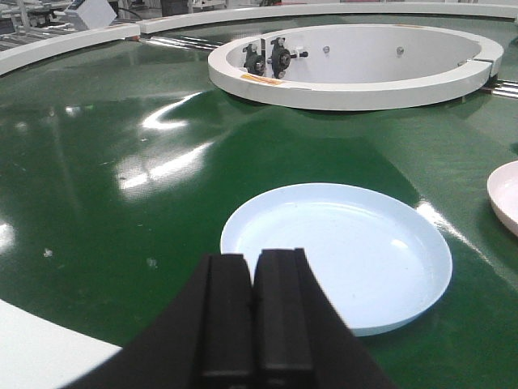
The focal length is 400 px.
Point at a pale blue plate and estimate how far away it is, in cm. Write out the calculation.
Location: (340, 255)
Edges: (254, 197), (436, 302)
Span in pixels = sqrt((436 - 254)^2 + (302 - 197)^2) = 210 px
Physical span: about 18.1 cm
Depth = focal length * physical span / span in pixels = 400 * 18.1 / 210 = 34.5 cm
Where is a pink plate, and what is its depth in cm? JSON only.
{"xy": [506, 195], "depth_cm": 40.3}
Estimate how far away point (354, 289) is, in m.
0.312
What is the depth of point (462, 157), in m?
0.495
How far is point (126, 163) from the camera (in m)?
0.524
